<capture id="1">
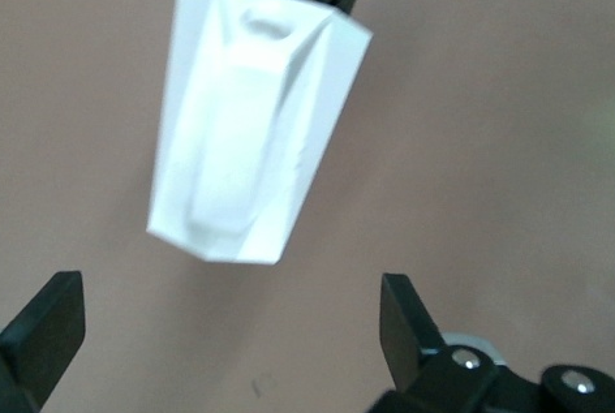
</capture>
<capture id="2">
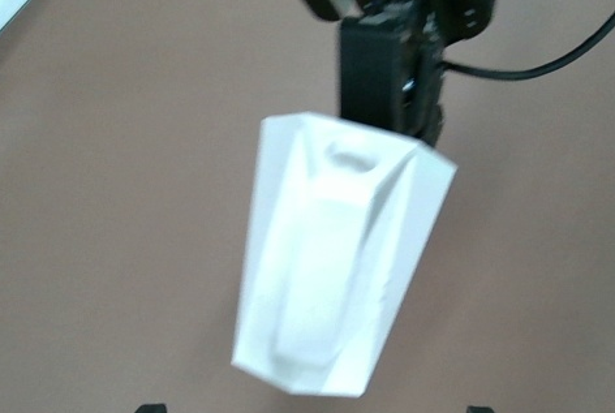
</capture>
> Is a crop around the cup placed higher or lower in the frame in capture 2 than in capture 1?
lower
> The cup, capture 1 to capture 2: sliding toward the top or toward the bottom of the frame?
toward the bottom
